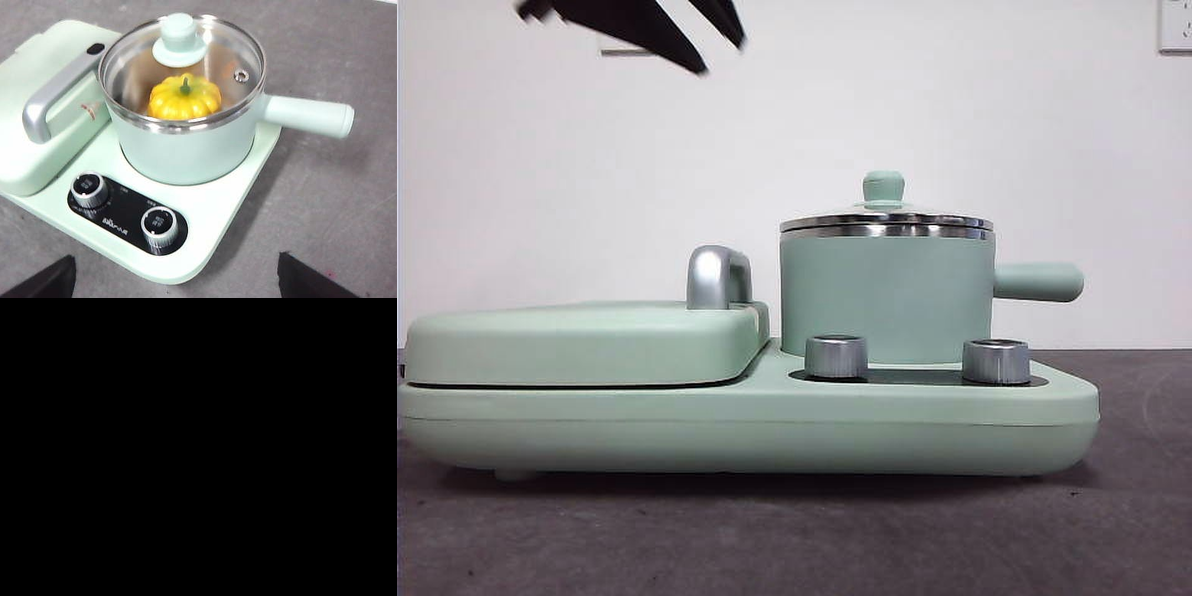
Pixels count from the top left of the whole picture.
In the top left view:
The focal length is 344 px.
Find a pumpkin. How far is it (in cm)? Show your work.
Pixel: (184, 97)
Endpoints: (149, 96), (221, 96)
Size in the image = 221 - 149 = 72 px
Actual size ≈ 7.7 cm
Depth = focal length · actual size / size in the image = 344 · 7.7 / 72 = 36.8 cm
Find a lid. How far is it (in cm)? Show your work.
Pixel: (180, 57)
Endpoints: (100, 71), (264, 71)
Size in the image = 264 - 100 = 164 px
Actual size ≈ 15.5 cm
Depth = focal length · actual size / size in the image = 344 · 15.5 / 164 = 32.5 cm
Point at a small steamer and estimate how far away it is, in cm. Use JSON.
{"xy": [188, 146], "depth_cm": 30.5}
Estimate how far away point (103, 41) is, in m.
0.459
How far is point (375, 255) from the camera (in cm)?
35.5
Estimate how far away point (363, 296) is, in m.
0.333
